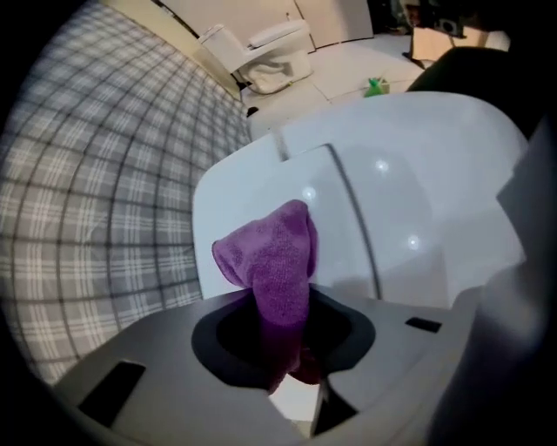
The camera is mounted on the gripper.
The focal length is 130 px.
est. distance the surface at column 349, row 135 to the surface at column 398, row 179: 6.3 cm
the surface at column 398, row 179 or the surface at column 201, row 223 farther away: The surface at column 201, row 223
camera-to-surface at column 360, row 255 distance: 9.4 cm
